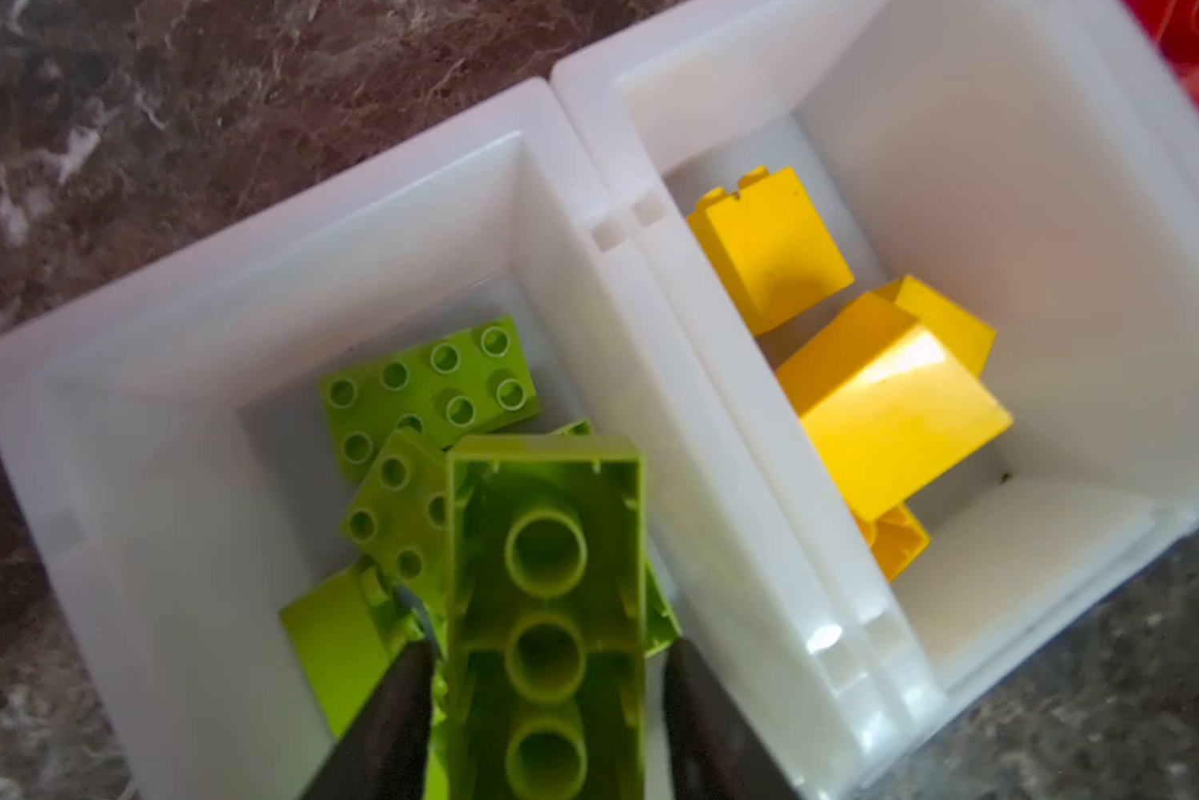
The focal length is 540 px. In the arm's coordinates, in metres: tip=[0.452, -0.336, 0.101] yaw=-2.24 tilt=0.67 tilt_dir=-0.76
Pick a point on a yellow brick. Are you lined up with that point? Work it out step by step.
Yellow brick: at (892, 405)
Spot straight below the gripper: (538, 671)
Gap right in the picture ≈ 0.084 m
Gap up in the picture ≈ 0.046 m
Picture right, in the arm's axes = (cos(yaw), sin(yaw)) = (cos(-2.24), sin(-2.24)) = (-0.620, -0.784)
Picture up, in the arm's axes = (-sin(yaw), cos(yaw)) = (0.784, -0.620)
Move = gap right × picture right + gap up × picture up = 0.084 × (-0.620, -0.784) + 0.046 × (0.784, -0.620) = (-0.016, -0.094) m
New position = tip + move = (0.452, -0.336) + (-0.016, -0.094) = (0.436, -0.430) m
Distance to move = √((-0.016)² + (-0.094)²) = 0.095 m
Lined up (within 0.02 m)? 0.095 ≥ 0.02, so no
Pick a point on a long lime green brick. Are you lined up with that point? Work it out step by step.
Long lime green brick: at (453, 388)
Spot straight below the gripper: (538, 671)
Gap right in the picture ≈ -0.021 m
Gap up in the picture ≈ 0.056 m
Picture right, in the arm's axes = (cos(yaw), sin(yaw)) = (cos(-2.24), sin(-2.24)) = (-0.620, -0.784)
Picture up, in the arm's axes = (-sin(yaw), cos(yaw)) = (0.784, -0.620)
Move = gap right × picture right + gap up × picture up = -0.021 × (-0.620, -0.784) + 0.056 × (0.784, -0.620) = (0.057, -0.018) m
New position = tip + move = (0.452, -0.336) + (0.057, -0.018) = (0.509, -0.354) m
Distance to move = √(0.057² + (-0.018)²) = 0.060 m
Lined up (within 0.02 m)? 0.060 ≥ 0.02, so no
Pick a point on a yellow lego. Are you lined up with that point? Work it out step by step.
Yellow lego: at (763, 238)
Spot straight below the gripper: (538, 671)
Gap right in the picture ≈ 0.070 m
Gap up in the picture ≈ 0.095 m
Picture right, in the arm's axes = (cos(yaw), sin(yaw)) = (cos(-2.24), sin(-2.24)) = (-0.620, -0.784)
Picture up, in the arm's axes = (-sin(yaw), cos(yaw)) = (0.784, -0.620)
Move = gap right × picture right + gap up × picture up = 0.070 × (-0.620, -0.784) + 0.095 × (0.784, -0.620) = (0.031, -0.114) m
New position = tip + move = (0.452, -0.336) + (0.031, -0.114) = (0.483, -0.450) m
Distance to move = √(0.031² + (-0.114)²) = 0.118 m
Lined up (within 0.02 m)? 0.118 ≥ 0.02, so no
